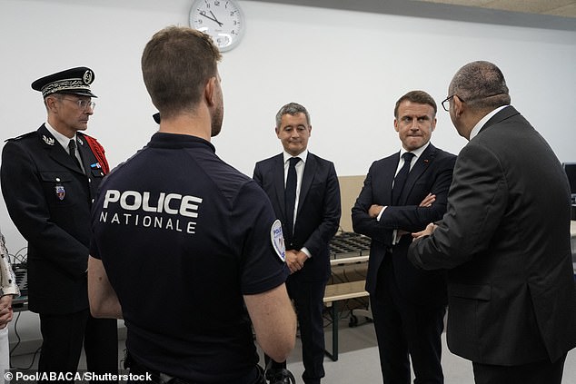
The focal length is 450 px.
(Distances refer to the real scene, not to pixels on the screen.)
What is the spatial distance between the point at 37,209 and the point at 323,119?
9.02ft

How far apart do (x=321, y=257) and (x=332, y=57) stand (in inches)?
90.6

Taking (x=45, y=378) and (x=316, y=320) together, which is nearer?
(x=45, y=378)

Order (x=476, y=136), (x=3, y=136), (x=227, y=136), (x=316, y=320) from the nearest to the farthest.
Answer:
(x=476, y=136) < (x=316, y=320) < (x=3, y=136) < (x=227, y=136)

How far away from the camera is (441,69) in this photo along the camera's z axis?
4.70 meters

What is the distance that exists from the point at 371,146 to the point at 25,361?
3.39m

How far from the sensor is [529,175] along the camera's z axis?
147 centimetres

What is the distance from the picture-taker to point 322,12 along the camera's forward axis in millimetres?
4109

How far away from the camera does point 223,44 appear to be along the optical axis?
374 cm

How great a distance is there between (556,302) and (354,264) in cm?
205

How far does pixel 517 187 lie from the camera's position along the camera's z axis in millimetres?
1465

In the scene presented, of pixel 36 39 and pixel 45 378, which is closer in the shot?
pixel 45 378

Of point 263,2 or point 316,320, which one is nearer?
point 316,320

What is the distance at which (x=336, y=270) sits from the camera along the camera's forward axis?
3.42 metres

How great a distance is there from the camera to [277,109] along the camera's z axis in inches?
157

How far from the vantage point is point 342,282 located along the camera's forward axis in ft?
11.1

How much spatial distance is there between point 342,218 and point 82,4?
2754mm

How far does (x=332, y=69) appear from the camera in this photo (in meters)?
4.20

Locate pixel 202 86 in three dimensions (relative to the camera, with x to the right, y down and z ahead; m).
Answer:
(-0.20, -0.24, 1.02)

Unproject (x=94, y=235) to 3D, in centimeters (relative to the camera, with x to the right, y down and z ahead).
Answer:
(-46, 10, 107)

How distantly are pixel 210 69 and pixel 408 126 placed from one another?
4.72ft

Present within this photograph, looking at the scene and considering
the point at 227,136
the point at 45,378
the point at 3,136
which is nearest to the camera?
the point at 45,378

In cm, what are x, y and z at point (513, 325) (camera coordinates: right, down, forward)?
(76, 45, 150)
